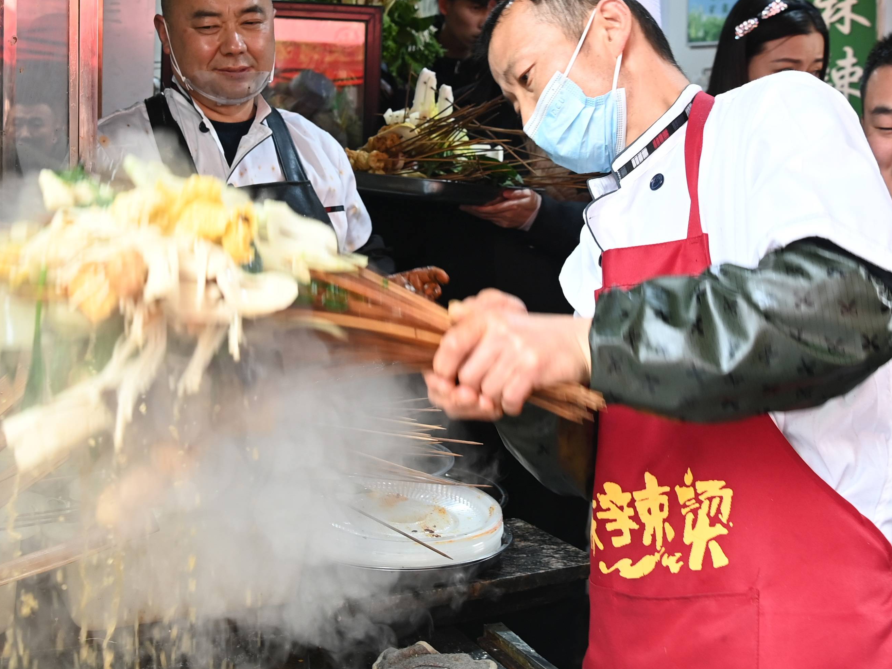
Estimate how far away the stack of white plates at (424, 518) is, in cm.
235.7
